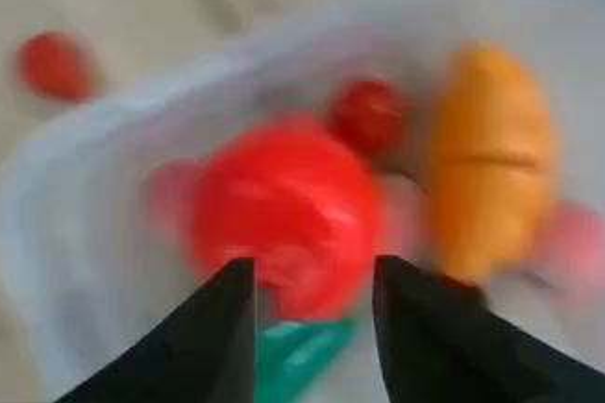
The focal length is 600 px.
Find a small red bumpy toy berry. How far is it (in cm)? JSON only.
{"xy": [54, 60], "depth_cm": 21.9}
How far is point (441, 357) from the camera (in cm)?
7.4
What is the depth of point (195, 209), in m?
0.163
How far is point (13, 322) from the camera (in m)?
0.249
